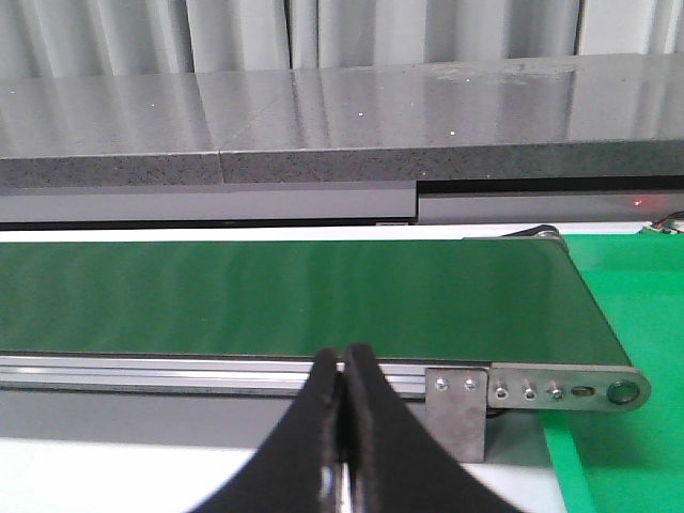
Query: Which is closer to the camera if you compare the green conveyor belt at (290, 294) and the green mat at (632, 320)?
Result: green conveyor belt
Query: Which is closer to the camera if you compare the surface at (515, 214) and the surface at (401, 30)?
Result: surface at (515, 214)
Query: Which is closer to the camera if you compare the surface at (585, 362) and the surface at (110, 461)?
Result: surface at (585, 362)
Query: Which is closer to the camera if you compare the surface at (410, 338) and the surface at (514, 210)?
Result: surface at (410, 338)
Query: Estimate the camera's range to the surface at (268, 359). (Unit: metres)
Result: 0.30
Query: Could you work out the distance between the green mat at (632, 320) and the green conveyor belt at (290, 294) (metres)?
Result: 0.28
